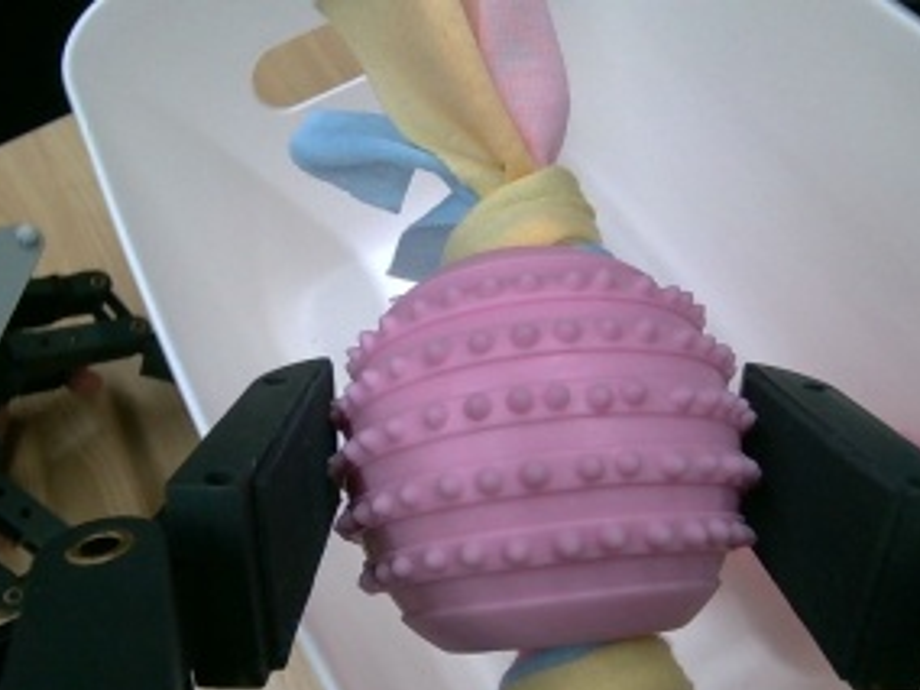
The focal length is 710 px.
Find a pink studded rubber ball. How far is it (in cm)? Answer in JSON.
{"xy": [542, 468], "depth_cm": 7.3}
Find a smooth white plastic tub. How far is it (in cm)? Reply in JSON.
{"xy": [915, 244], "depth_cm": 19.2}
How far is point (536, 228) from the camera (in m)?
0.095
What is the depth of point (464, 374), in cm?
7.9
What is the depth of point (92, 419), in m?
0.304
